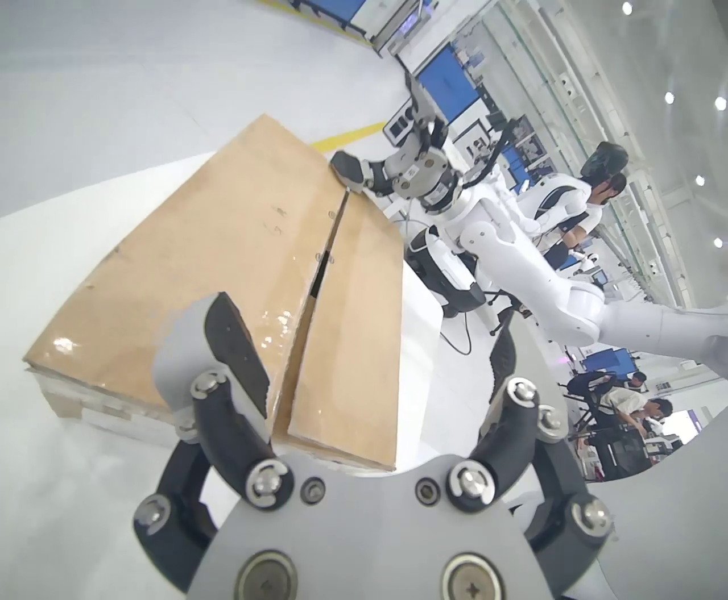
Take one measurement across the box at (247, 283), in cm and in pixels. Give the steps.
Actual size ≈ 25.1 cm
Opposite edges: (97, 266), (401, 301)
Size in the image = √((401 - 97)² + (301 - 266)²) = 306 px
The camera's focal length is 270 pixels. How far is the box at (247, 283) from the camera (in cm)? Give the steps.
Distance from the camera = focal length × actual size / size in the image = 270 × 25.1 / 306 = 22.1 cm
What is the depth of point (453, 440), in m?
1.607
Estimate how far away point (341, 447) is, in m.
0.192
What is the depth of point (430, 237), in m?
1.986
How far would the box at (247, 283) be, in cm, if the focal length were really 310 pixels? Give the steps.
Distance from the camera = focal length × actual size / size in the image = 310 × 25.1 / 306 = 25.4 cm
